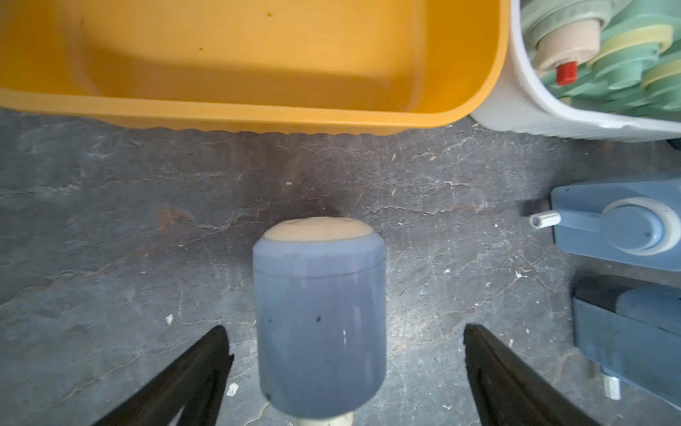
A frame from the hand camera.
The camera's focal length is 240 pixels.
Question: What's the forward offset of the short crank stub from the fingertips along the tool axis in mm?
Answer: 101 millimetres.

Question: For the short crank stub, what's the left/right correction for the gripper in mm?
Answer: Right by 160 millimetres.

